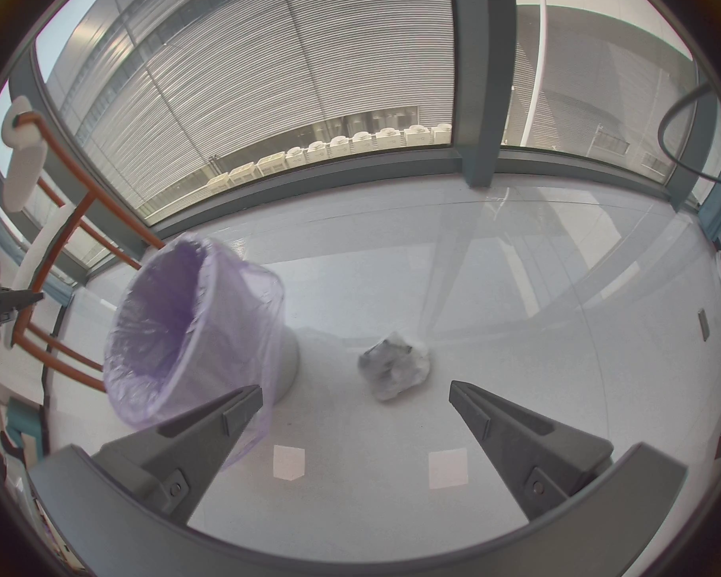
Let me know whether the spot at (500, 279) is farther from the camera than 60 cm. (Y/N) N.
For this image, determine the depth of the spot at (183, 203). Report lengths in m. Around 0.662 m.
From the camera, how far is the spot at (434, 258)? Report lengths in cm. 39.8 cm.
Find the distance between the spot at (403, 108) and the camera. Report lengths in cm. About 43.7 cm from the camera.
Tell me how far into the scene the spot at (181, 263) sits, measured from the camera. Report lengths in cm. It's roughly 21.0 cm from the lens.
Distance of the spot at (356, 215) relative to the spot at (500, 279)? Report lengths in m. About 0.356 m apart.
